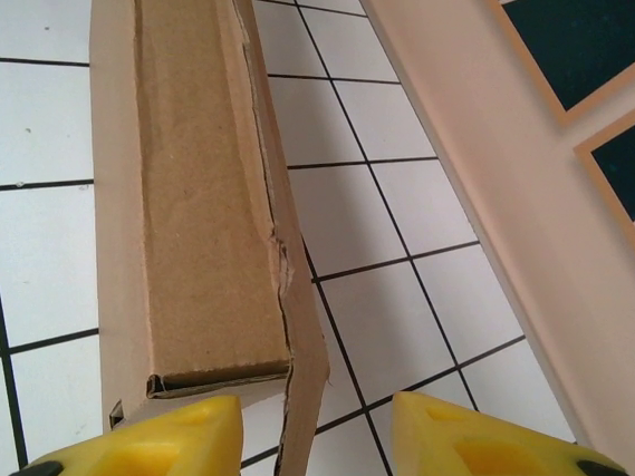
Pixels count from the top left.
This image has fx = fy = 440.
hey which is further back, point [143, 250] or point [535, 76]
point [535, 76]
Is it point [275, 307] or point [98, 468] that's farther from the camera?
point [275, 307]
What depth does the camera see point [186, 333] at? (Unit: centimetres) Digits only.
11
Tell me whether point [276, 264] is closer to the camera than point [531, 40]. Reply YES or NO.
YES
